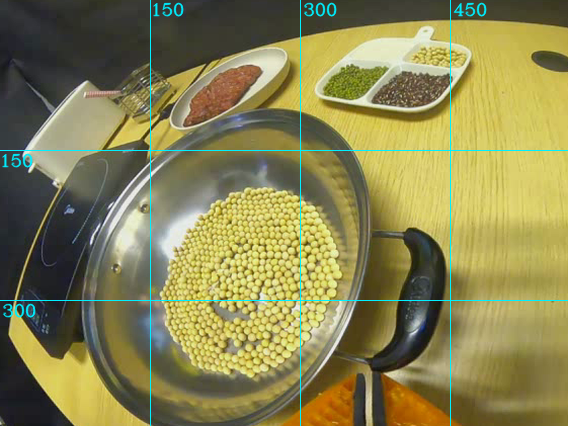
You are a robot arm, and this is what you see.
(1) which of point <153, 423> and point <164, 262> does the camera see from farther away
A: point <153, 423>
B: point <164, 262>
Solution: B: point <164, 262>
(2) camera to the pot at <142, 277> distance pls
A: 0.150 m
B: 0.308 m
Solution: B: 0.308 m
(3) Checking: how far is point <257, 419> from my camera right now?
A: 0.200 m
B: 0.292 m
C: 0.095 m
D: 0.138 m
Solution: D: 0.138 m
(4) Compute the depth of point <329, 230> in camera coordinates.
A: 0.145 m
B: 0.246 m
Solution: B: 0.246 m
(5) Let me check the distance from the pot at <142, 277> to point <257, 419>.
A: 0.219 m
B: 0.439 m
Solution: A: 0.219 m
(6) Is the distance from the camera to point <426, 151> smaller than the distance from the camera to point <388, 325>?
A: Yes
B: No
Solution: B: No
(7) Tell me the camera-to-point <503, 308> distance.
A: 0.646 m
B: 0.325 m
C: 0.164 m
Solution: C: 0.164 m
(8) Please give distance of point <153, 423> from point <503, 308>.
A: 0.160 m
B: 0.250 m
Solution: B: 0.250 m
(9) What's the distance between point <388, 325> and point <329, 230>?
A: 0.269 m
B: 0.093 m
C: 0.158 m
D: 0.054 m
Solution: B: 0.093 m
